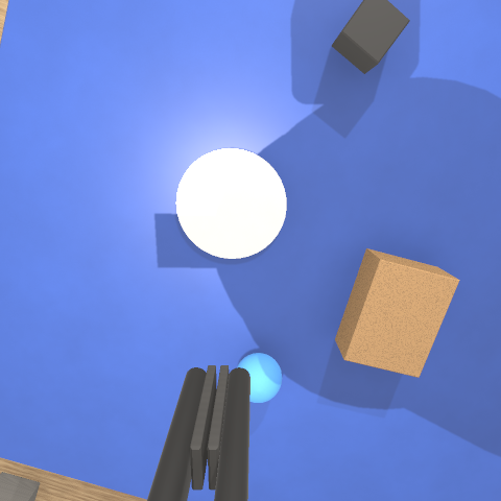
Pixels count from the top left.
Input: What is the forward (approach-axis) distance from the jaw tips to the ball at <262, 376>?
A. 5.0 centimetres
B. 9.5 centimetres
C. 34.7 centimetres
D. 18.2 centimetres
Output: D
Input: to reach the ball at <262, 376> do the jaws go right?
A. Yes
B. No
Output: A
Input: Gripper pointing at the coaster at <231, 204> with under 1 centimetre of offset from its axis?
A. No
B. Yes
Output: A
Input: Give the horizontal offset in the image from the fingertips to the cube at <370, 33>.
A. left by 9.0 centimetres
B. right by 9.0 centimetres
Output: B
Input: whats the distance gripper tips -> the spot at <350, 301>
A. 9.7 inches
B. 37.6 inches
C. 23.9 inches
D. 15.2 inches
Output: A
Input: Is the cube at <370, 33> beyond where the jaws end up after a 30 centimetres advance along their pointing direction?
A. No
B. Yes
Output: A
